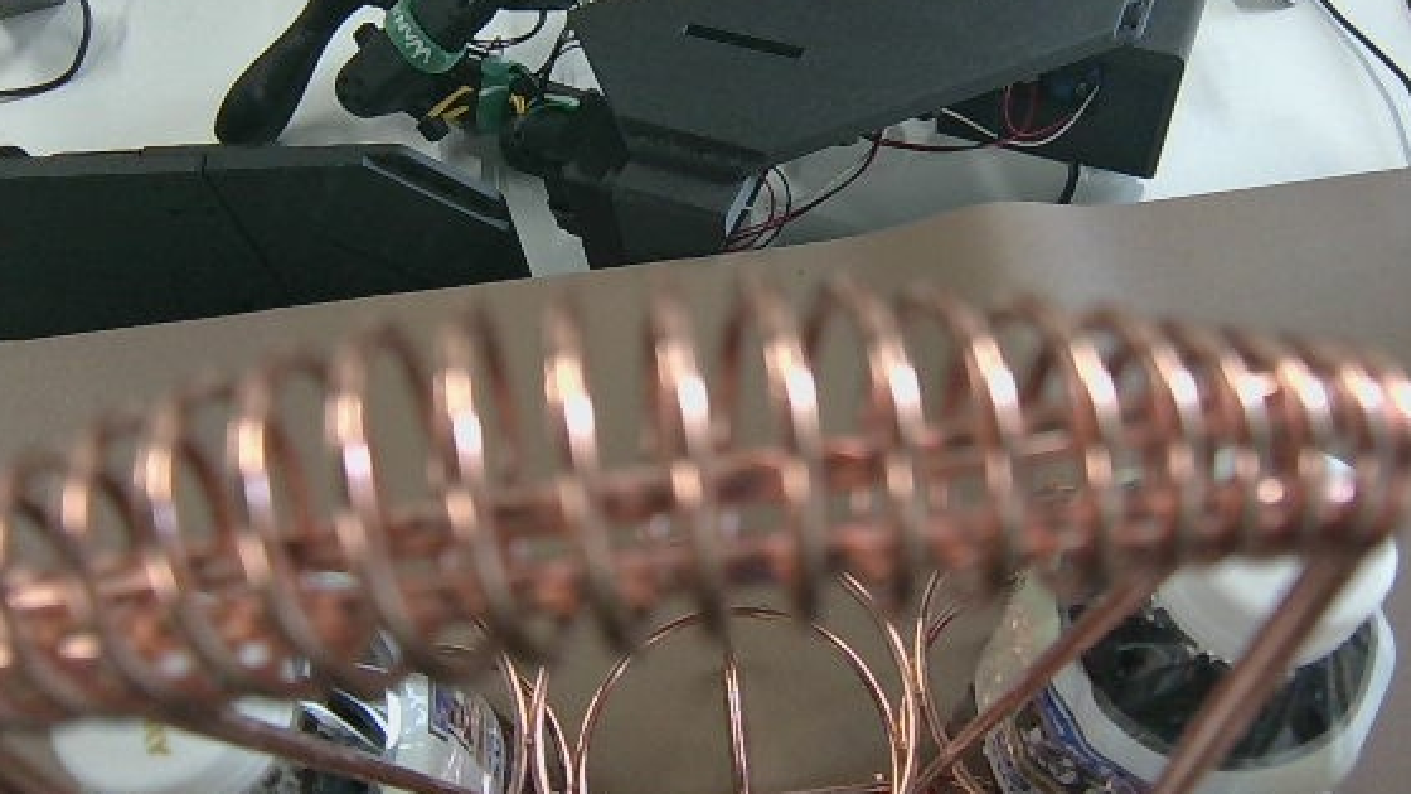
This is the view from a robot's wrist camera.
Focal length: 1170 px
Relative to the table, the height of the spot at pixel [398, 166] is 1.6 inches.
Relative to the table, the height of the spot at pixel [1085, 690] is 6.9 inches.
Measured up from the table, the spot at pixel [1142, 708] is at 7.0 inches.
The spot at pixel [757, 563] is 11.1 inches above the table.
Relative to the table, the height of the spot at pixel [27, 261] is 0.0 inches.
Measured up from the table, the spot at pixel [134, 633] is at 11.2 inches.
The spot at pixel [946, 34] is 1.0 inches above the table.
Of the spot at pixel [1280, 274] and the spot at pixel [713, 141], the spot at pixel [1280, 274] is lower.
